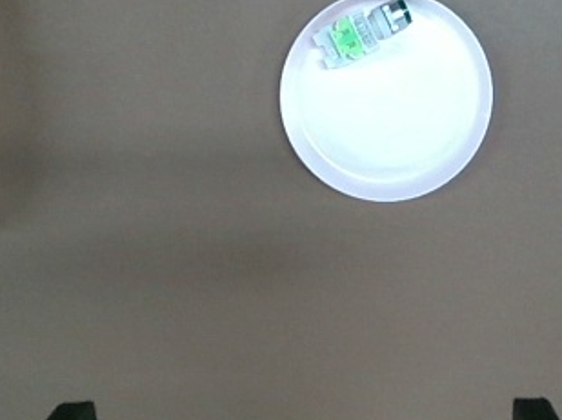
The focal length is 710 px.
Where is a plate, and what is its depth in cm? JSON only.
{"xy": [386, 126], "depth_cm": 63.3}
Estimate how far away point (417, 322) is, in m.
0.663
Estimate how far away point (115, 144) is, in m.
0.641
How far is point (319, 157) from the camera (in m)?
0.631
